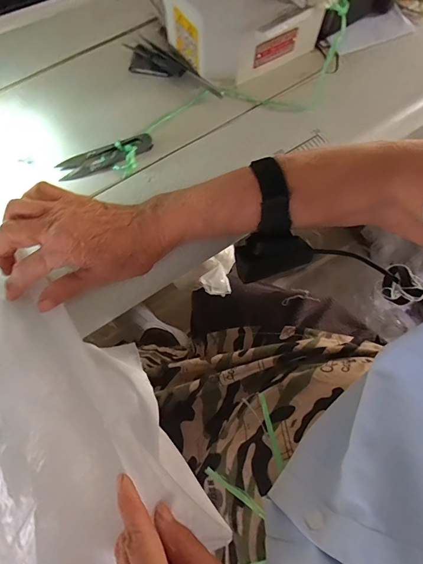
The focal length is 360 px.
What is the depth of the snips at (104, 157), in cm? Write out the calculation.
Endpoints: (55, 168), (151, 137)
Physical span ≈ 10.3 cm
Apparent span = √((151 - 55)² + (168 - 137)²) = 101 px
Depth = focal length · physical span / apparent span = 360 · 10.3 / 101 = 36.7 cm
